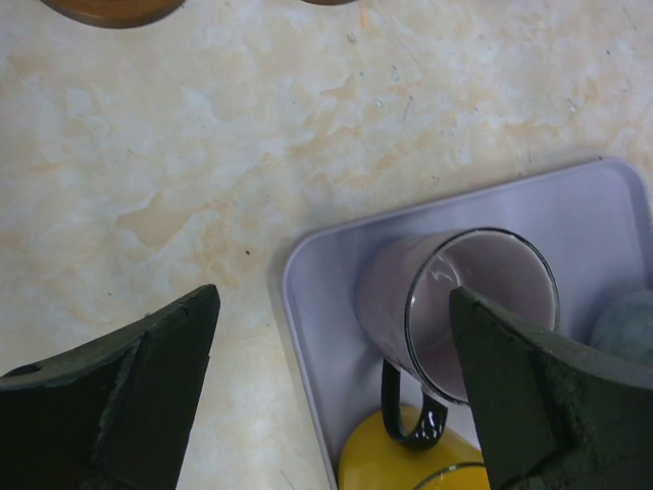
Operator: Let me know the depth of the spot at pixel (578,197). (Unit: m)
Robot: 0.316 m
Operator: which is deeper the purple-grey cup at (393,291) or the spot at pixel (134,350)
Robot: the purple-grey cup at (393,291)
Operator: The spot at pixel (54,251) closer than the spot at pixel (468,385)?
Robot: no
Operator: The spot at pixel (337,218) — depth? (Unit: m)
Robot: 0.267 m
